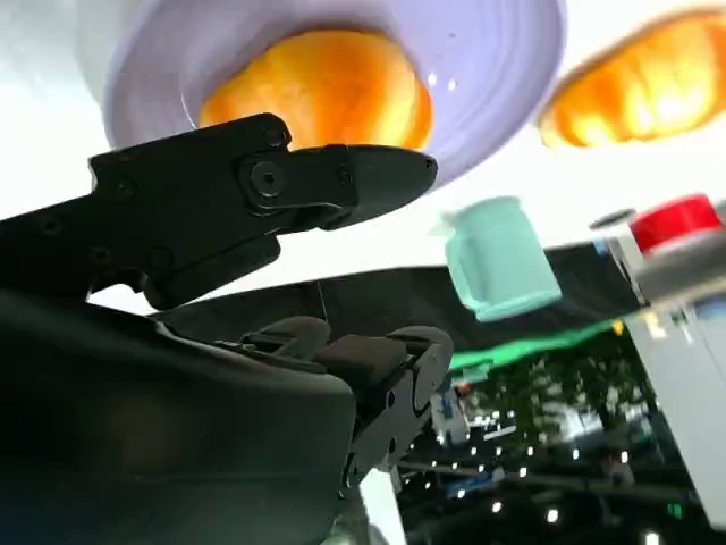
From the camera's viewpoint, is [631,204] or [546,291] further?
[631,204]

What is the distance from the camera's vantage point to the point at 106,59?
0.17 meters

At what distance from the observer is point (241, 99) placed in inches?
7.05

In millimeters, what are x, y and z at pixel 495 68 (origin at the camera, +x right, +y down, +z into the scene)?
(64, -102, 216)

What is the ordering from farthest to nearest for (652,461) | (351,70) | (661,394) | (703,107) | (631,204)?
(652,461) → (661,394) → (631,204) → (703,107) → (351,70)

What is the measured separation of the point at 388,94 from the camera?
175mm

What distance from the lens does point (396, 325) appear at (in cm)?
85.8

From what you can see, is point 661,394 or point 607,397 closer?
point 661,394

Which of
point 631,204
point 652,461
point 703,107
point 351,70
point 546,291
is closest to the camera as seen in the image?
point 351,70

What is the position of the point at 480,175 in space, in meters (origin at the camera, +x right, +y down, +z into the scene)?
(0.092, -0.079, 0.348)

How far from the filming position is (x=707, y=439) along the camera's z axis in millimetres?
2233

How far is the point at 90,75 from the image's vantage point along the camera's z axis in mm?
172

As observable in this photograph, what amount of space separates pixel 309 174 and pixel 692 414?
113.26 inches

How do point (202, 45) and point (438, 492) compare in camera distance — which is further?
point (438, 492)

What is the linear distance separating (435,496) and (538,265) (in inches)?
169.40

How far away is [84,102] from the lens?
18.4 cm

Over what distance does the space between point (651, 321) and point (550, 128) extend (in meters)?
2.29

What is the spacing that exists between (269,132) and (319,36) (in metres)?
0.10

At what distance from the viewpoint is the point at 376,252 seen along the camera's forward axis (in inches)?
18.37

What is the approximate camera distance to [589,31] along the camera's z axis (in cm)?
21.8

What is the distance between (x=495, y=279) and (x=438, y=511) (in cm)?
433.9

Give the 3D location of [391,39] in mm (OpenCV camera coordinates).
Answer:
(12, -102, 189)

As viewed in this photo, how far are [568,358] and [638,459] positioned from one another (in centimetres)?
100.8
